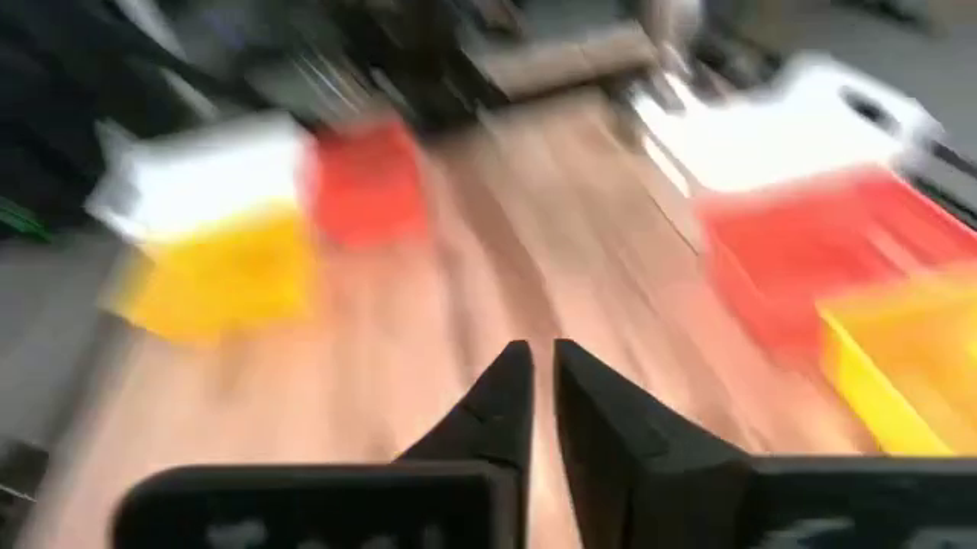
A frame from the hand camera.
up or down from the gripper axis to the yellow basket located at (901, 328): Down.
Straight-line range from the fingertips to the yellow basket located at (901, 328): 33 centimeters.
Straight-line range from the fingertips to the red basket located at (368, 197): 43 centimeters.
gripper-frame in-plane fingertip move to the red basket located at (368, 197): 14 centimeters to the left / 5 centimeters down.
